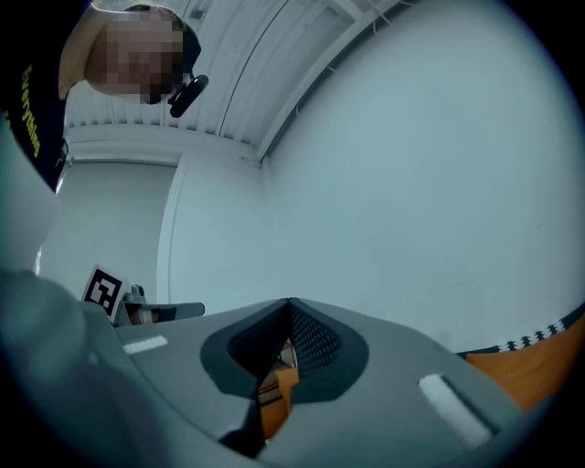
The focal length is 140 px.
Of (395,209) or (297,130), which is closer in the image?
(395,209)

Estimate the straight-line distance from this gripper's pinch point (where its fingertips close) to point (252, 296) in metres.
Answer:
1.195

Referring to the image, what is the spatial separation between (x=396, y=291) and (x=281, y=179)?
54.32 inches

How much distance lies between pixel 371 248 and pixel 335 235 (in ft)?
0.813

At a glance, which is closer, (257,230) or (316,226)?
(316,226)

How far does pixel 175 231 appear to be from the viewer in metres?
0.951

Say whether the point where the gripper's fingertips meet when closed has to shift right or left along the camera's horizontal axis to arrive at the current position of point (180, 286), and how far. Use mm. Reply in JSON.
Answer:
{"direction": "left", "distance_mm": 859}

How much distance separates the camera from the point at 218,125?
129.3 cm

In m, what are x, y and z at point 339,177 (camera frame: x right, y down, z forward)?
(0.299, -0.354, 0.832)

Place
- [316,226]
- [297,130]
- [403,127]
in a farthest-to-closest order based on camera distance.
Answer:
[297,130] > [316,226] > [403,127]

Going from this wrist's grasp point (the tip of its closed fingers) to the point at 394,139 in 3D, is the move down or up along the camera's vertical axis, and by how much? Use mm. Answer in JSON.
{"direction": "up", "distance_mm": 534}

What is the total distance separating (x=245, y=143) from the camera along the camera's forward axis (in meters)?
1.632

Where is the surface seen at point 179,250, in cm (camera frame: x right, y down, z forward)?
(-91.9, 14.9, 93.0)

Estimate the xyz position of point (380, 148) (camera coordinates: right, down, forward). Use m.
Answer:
(0.471, -0.454, 0.605)

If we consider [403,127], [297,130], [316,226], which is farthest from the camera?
[297,130]

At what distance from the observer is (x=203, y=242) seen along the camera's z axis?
1060 mm

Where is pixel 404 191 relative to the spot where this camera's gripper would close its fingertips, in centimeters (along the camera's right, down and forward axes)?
(51.8, -24.2, 41.5)

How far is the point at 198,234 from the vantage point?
1.061 m

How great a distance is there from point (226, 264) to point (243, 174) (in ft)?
3.514

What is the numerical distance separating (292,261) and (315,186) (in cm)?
65.3

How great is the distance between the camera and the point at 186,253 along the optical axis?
3.139 ft

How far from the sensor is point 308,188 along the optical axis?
42.26 inches

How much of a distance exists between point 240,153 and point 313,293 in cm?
179.0

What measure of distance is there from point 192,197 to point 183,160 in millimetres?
509

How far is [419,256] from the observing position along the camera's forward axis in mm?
460

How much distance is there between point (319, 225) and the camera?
0.954 meters

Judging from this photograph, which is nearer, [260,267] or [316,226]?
[316,226]
